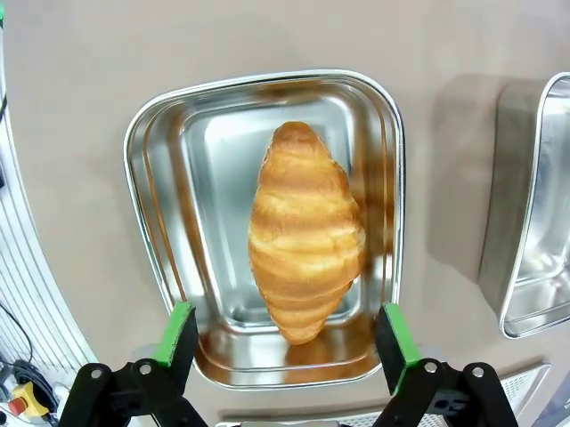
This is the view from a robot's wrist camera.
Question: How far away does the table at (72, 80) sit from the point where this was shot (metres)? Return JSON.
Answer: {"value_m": 0.173}

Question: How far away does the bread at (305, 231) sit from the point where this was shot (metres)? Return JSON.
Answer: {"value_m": 0.164}

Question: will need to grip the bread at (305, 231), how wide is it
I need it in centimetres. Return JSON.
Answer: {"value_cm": 6.6}

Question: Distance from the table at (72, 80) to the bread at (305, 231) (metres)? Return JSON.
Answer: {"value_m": 0.187}

